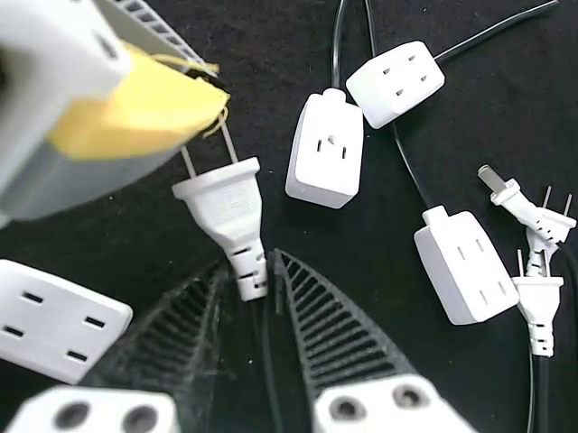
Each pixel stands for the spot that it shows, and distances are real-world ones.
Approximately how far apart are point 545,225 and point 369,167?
0.310ft

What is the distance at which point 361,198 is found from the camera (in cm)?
20.1

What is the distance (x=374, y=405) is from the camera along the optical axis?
0.242 feet

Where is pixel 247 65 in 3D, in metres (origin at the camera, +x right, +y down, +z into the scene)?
(-0.019, -0.072, 0.202)

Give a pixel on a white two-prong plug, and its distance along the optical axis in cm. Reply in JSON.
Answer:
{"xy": [225, 204], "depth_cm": 11.2}

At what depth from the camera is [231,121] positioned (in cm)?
19.3

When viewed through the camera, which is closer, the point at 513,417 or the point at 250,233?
the point at 250,233

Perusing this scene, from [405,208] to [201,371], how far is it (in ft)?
0.48

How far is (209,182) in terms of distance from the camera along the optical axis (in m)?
0.11

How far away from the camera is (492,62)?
0.821ft

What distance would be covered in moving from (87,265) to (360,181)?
0.13 meters

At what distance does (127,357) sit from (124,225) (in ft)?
0.31

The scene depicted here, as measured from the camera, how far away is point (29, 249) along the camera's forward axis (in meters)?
0.16

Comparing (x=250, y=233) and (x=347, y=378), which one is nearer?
(x=347, y=378)

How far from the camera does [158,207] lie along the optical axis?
17.3 centimetres

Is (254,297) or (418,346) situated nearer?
(254,297)

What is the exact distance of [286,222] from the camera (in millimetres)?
187

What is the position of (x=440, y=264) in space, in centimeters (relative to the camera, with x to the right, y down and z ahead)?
(7.2, 2.5, 19.0)
